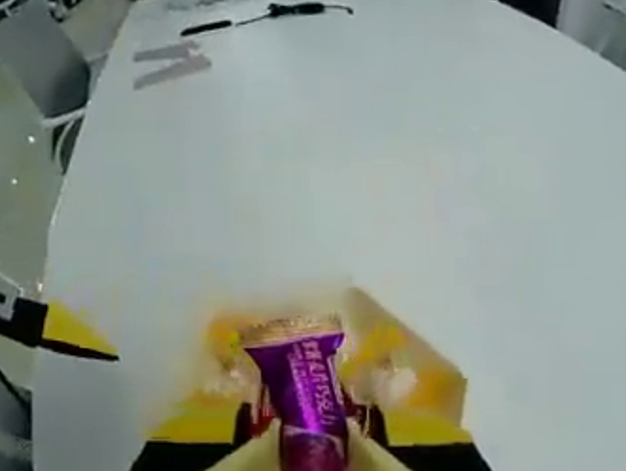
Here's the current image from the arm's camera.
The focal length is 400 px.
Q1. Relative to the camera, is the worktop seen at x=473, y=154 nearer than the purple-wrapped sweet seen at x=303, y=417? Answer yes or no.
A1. No

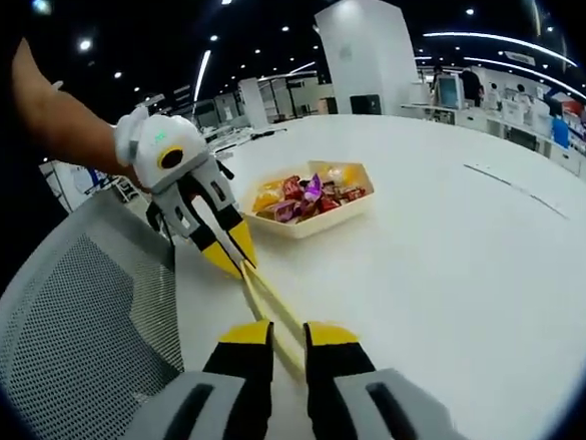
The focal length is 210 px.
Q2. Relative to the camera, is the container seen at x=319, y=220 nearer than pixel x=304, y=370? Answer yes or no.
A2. No

